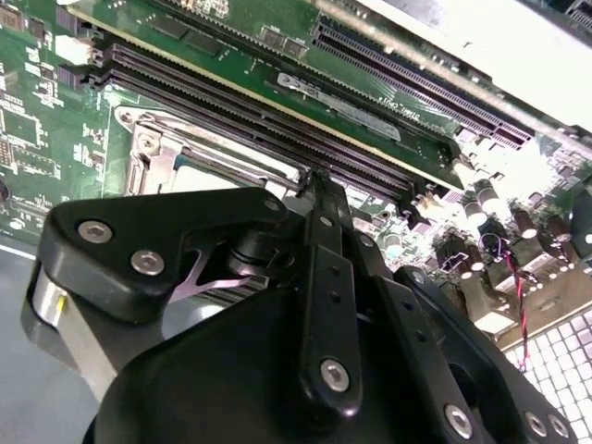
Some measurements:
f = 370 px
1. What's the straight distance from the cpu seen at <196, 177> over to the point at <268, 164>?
3.4 centimetres
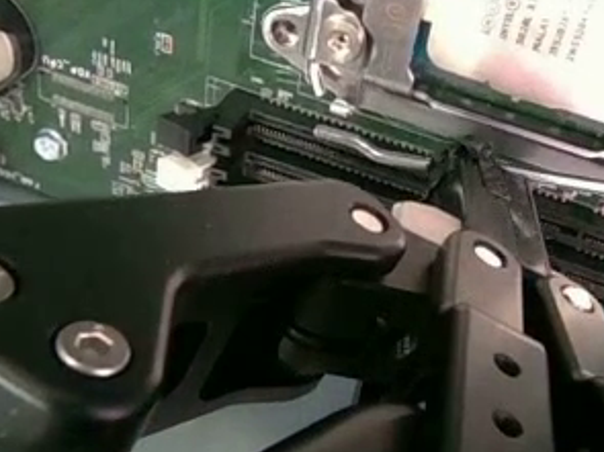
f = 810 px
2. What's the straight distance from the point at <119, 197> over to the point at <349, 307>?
3.3 centimetres
